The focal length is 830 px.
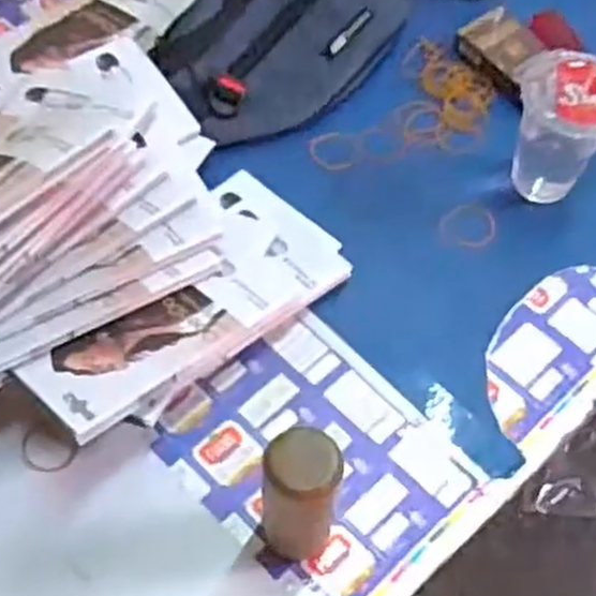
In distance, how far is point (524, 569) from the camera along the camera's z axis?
4.006 ft

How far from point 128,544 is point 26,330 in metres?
0.140

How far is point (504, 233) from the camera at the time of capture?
0.620 m

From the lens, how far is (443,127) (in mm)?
667

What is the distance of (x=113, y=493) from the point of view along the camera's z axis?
0.500 meters

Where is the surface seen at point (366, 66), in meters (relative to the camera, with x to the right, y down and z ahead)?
(0.053, -0.177, 0.673)

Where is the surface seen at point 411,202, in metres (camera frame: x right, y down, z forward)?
(0.085, -0.070, 0.636)

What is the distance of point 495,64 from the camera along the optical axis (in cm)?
68.0

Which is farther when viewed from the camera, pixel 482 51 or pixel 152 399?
pixel 482 51

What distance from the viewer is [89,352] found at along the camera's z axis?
0.491 metres

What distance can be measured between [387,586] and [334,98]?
0.378m

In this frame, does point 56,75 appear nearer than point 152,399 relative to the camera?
No

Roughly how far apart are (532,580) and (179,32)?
95.5 cm

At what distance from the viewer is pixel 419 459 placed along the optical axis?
520 millimetres

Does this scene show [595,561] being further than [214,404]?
Yes

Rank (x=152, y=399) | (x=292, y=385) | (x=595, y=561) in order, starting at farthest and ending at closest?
1. (x=595, y=561)
2. (x=292, y=385)
3. (x=152, y=399)

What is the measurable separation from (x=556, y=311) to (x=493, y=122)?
0.172 metres

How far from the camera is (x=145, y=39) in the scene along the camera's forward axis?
0.656 metres

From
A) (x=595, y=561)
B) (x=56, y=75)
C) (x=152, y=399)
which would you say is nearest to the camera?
(x=152, y=399)

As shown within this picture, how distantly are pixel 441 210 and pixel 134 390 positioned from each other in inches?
11.09

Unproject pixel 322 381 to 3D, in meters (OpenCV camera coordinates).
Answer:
(0.016, 0.056, 0.545)

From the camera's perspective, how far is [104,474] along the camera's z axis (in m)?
0.506

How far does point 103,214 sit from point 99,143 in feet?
0.182
